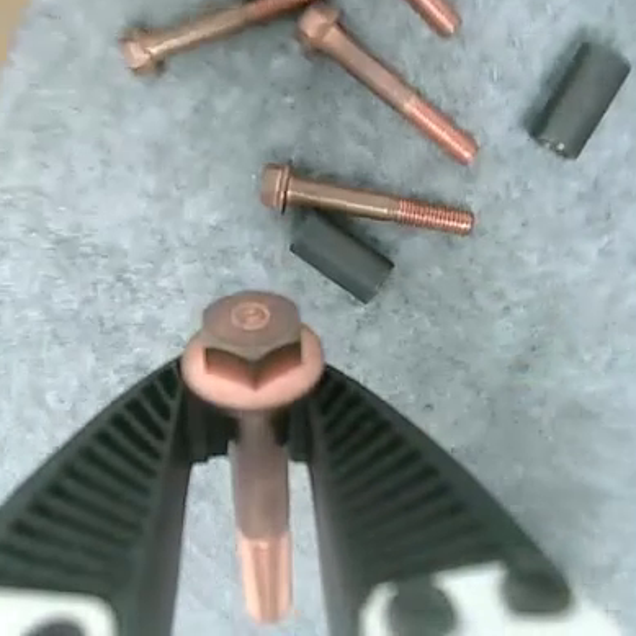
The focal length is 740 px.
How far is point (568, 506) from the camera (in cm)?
26.2
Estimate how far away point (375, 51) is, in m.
0.261
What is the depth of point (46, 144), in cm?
28.4
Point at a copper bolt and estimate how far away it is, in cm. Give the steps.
Location: (321, 31)
Edges: (304, 12), (464, 162)
Span in the image = sqrt((464 - 304)^2 + (162 - 12)^2) = 219 px
Physical span ≈ 7.4 cm
Depth = focal length * physical span / span in the image = 740 * 7.4 / 219 = 25.0 cm
